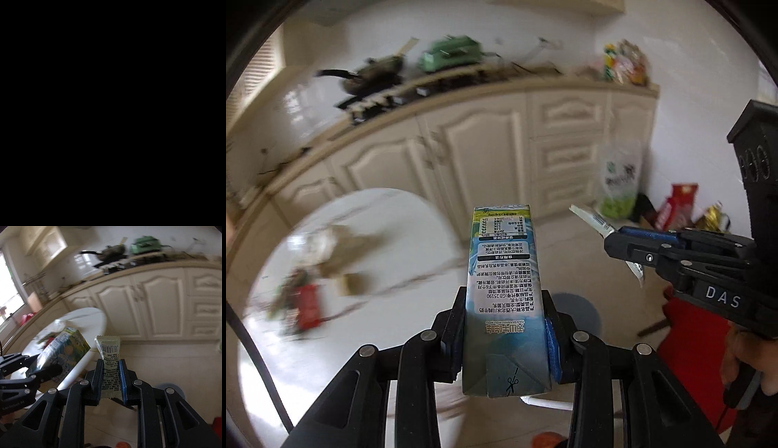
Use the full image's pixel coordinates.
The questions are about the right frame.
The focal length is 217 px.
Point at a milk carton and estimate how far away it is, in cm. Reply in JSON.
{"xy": [505, 296], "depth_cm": 10.0}
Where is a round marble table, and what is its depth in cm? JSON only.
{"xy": [371, 220], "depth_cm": 34.0}
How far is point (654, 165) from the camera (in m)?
1.069
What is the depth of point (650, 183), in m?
1.167
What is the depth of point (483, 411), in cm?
62.6
